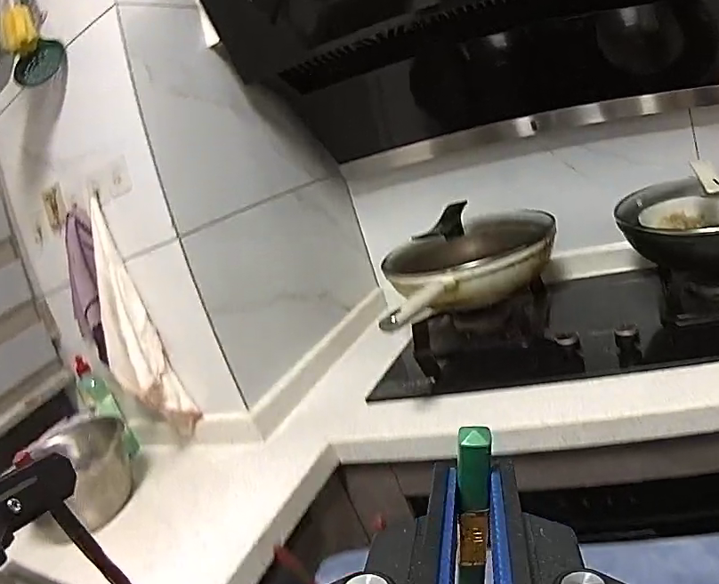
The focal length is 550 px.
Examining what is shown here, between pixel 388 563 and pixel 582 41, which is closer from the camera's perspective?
pixel 388 563

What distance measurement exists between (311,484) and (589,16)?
0.904 metres

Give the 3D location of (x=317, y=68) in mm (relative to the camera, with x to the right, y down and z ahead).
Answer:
(-97, -433, 1012)

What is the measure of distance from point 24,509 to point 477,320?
35.19 inches

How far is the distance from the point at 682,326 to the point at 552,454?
311 mm

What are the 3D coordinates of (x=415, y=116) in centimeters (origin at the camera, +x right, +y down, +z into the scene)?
(10.3, -36.3, 109.3)

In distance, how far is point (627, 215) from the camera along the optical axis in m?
0.863

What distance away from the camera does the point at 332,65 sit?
1.012m

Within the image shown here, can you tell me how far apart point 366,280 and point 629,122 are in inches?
27.84

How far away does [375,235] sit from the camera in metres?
1.353

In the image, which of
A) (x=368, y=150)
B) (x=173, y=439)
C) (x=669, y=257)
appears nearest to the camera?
(x=669, y=257)

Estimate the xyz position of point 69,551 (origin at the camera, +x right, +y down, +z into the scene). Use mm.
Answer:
(-501, 398, 746)

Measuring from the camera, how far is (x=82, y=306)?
895mm

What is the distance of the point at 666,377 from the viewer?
65.9 centimetres

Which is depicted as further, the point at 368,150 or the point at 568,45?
the point at 368,150

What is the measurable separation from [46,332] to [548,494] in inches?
41.05

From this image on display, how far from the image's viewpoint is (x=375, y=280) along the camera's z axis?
4.527 feet

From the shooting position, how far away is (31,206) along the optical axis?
97.5 centimetres

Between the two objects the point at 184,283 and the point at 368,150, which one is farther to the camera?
the point at 368,150

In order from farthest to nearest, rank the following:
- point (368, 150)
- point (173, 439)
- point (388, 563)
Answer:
1. point (368, 150)
2. point (173, 439)
3. point (388, 563)

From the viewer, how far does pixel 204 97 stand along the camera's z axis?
0.913 m

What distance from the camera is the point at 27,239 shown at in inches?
40.12

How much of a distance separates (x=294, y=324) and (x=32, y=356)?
0.586 metres
